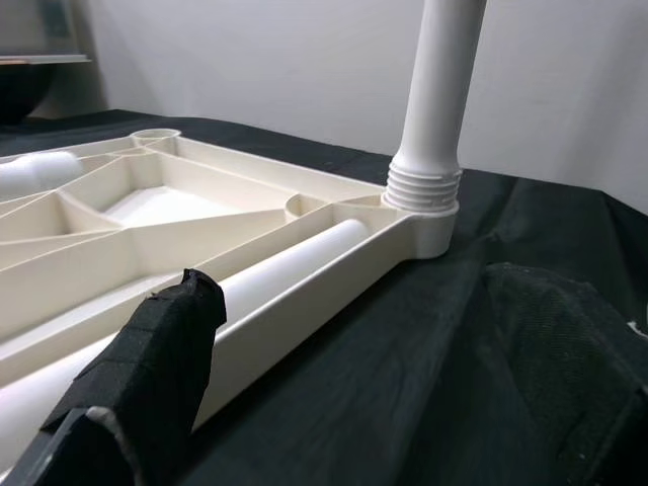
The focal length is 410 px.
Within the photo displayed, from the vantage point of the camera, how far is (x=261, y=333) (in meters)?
0.170

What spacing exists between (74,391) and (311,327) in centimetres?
14.5

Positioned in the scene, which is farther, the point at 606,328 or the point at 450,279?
the point at 450,279

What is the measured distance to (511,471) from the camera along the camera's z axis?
0.479 ft

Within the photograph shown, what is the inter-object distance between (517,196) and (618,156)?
0.146 meters

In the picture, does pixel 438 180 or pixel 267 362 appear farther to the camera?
pixel 438 180

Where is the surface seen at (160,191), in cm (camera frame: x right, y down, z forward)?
(-16.1, -4.7, 38.6)

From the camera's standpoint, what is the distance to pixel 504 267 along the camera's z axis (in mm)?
97

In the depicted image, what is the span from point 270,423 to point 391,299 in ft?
0.345

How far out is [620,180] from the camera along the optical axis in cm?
48.9

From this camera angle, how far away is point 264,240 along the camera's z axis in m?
0.235

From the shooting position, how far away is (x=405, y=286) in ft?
0.829

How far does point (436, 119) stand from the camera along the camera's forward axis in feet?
0.809

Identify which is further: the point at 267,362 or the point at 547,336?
the point at 267,362

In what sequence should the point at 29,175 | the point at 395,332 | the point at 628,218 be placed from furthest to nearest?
the point at 628,218 → the point at 29,175 → the point at 395,332

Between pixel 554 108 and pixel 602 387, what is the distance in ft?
1.714

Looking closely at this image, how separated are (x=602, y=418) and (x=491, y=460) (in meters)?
0.102

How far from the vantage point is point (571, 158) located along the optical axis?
0.506 meters

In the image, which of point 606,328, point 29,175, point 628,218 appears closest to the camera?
point 606,328

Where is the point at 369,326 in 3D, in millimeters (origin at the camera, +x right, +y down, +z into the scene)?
(19, 44, 215)

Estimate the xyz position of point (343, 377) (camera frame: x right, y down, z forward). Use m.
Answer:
(0.005, 0.060, 0.182)

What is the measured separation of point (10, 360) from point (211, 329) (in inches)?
4.16

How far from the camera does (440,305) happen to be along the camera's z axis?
0.768ft
